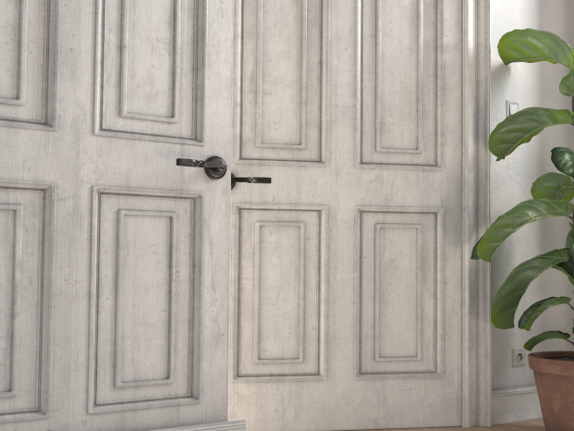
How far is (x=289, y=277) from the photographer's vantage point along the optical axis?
3274mm

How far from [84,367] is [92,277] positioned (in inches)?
10.7

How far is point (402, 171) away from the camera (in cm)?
335

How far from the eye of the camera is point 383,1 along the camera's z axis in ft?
11.1

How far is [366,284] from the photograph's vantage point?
332 centimetres

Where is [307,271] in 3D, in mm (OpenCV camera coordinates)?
(82, 224, 3284)

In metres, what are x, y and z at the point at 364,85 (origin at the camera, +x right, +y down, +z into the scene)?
(0.32, -0.53, 3.36)

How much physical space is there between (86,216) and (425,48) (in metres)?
1.63

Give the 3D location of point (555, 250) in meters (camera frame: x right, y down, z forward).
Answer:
(1.06, 0.14, 3.18)

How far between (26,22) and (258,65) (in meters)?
1.03

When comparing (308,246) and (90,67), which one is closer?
(90,67)

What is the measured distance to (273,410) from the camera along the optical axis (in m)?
3.21

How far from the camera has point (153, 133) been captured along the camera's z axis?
270 centimetres

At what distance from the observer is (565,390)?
118 inches

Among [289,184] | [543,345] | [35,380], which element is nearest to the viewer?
[35,380]

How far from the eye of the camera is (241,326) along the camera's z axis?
323cm

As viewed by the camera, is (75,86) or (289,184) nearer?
(75,86)

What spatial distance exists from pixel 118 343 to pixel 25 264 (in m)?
0.38

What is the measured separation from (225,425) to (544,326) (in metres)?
1.63

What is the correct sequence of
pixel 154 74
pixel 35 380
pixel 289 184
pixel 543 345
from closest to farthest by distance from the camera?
pixel 35 380, pixel 154 74, pixel 289 184, pixel 543 345

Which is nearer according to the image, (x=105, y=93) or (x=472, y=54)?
(x=105, y=93)

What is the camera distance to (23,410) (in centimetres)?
245

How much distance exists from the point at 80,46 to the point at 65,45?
0.16ft
